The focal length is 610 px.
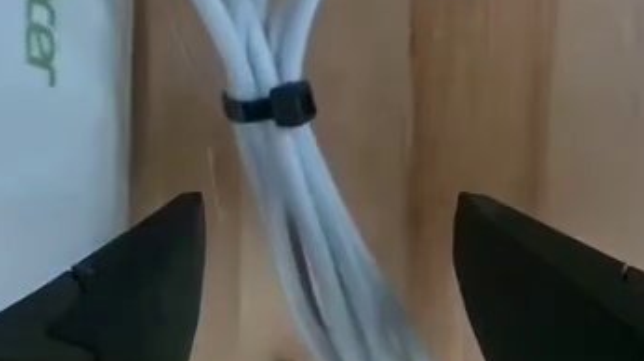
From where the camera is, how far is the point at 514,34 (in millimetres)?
102

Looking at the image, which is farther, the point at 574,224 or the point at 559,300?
the point at 574,224

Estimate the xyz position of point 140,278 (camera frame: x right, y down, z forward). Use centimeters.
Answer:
(-2.2, 1.2, 7.2)

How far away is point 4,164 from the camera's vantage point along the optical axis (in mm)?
106

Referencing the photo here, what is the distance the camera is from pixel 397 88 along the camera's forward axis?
106 millimetres

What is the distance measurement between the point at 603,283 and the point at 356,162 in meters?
0.047

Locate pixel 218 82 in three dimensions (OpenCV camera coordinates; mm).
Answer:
(-19, -18, 109)

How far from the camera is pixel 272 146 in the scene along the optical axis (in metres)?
0.102

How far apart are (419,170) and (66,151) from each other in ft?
0.208

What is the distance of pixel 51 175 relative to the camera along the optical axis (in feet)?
0.351

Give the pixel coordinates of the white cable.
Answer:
(283, 144)

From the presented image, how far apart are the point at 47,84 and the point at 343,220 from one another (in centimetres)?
5.7

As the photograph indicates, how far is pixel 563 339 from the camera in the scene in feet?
0.257

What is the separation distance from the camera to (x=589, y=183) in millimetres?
108

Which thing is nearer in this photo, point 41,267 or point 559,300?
point 559,300

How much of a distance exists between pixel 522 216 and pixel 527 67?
0.026 meters

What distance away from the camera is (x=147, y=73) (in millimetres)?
109
